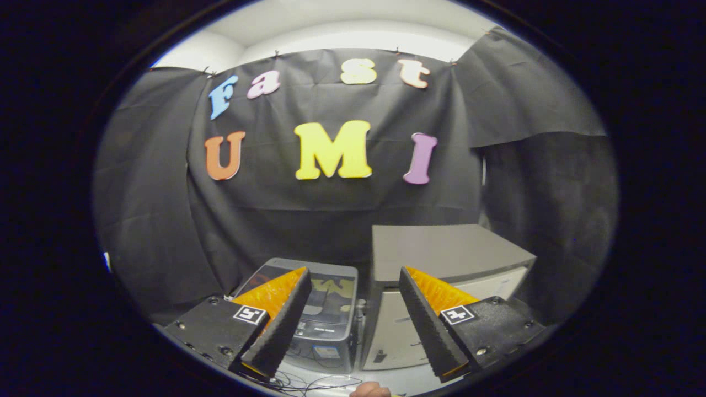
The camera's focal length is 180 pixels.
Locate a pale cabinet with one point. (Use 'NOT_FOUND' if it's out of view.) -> (x=386, y=331)
